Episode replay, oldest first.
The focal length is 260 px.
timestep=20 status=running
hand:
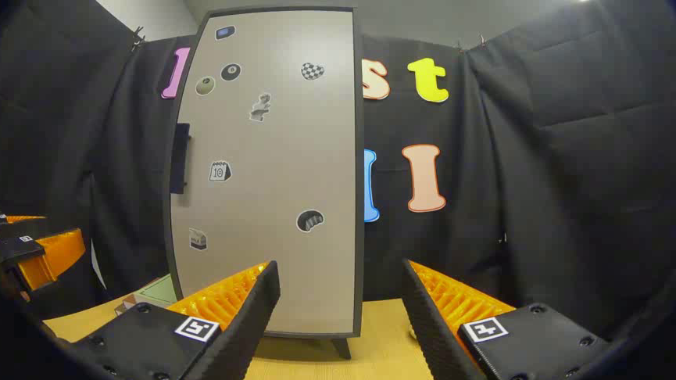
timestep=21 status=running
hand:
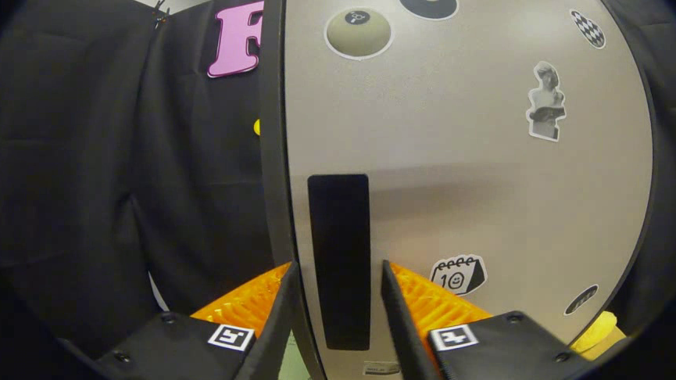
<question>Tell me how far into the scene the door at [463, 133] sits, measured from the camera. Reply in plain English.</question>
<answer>From where the picture was taken, the door at [463, 133] is about 13 cm away.</answer>
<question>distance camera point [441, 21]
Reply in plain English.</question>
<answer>In camera coordinates, point [441, 21] has a depth of 12 cm.</answer>
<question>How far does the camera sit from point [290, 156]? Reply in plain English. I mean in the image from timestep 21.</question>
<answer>Point [290, 156] has a depth from the camera of 14 cm.</answer>
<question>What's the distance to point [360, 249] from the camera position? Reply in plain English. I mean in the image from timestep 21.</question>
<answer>The image puts point [360, 249] at a depth of 14 cm.</answer>
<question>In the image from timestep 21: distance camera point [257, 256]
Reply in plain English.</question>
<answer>The depth of point [257, 256] is 65 cm.</answer>
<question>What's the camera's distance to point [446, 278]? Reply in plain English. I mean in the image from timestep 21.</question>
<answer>The camera is separated from point [446, 278] by 14 cm.</answer>
